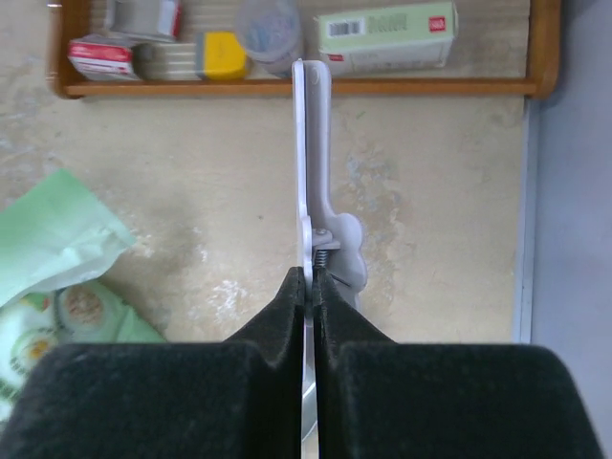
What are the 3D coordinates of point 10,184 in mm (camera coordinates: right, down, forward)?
(-355, -59, 437)

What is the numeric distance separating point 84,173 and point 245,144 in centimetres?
19.2

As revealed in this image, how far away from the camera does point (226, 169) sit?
15.40 inches

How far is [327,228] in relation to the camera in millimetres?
151

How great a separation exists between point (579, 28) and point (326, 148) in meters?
0.31

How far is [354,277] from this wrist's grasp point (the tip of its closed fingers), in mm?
18

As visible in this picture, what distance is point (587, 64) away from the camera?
294 mm

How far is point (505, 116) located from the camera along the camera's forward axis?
34.6cm

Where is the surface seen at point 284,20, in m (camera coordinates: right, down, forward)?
(-0.025, -0.193, 0.337)

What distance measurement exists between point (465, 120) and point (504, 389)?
36.5 centimetres

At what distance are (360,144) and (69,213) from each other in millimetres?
269

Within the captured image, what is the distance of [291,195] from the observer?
378 mm

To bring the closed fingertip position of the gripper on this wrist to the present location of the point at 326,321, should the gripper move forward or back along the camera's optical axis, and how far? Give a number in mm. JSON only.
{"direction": "back", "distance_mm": 59}

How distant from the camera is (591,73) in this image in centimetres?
28.7

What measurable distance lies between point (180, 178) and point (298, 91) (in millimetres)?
298

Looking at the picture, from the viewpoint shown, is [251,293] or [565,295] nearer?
[565,295]

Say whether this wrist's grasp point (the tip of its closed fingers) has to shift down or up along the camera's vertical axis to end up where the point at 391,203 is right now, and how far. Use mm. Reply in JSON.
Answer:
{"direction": "up", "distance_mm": 46}

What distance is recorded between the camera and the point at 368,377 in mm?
33

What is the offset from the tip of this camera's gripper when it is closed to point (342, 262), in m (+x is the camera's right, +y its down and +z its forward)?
(0.013, -0.005, 0.002)

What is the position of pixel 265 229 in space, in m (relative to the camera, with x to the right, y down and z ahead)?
(-0.048, -0.006, 0.381)

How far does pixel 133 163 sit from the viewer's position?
41.0cm

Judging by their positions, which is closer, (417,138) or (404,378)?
(404,378)

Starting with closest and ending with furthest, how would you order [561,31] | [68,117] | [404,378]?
[404,378], [561,31], [68,117]

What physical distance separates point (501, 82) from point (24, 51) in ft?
1.74

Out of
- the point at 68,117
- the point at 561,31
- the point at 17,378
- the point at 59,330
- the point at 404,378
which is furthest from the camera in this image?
the point at 68,117

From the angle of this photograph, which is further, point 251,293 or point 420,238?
point 251,293

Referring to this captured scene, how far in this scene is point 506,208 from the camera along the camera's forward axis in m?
0.34
